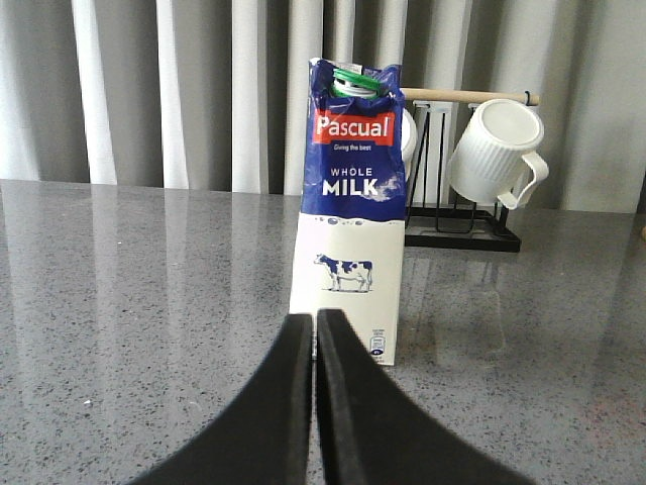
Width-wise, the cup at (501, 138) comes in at 3.8 inches.
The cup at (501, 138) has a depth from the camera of 20.4 inches.
